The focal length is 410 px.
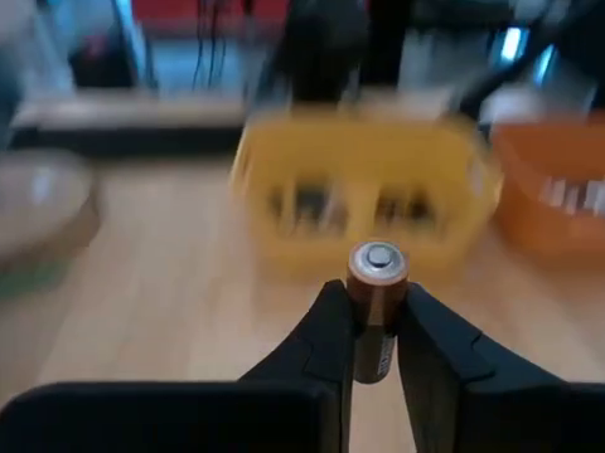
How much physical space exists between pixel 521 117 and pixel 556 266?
15.6cm

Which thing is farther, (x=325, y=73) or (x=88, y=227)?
(x=325, y=73)

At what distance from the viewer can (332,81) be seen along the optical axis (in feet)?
1.424

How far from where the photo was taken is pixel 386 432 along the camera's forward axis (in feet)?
0.776

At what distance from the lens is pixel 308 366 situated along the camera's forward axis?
0.062m

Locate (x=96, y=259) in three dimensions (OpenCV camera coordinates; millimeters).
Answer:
(-168, 28, 352)

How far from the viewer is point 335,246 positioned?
1.058ft

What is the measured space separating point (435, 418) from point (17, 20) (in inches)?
13.31

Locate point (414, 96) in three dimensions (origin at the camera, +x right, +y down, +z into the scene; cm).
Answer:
(16.4, -19.1, 58.6)

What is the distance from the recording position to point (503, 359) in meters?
0.061

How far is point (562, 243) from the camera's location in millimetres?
329

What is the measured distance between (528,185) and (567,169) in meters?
0.140

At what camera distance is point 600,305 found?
29.8 centimetres

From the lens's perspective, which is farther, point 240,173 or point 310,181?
point 310,181

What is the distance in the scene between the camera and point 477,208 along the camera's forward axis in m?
0.305

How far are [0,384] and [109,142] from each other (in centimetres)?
28.4

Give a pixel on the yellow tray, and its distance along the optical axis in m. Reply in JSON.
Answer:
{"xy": [364, 200], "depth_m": 0.398}
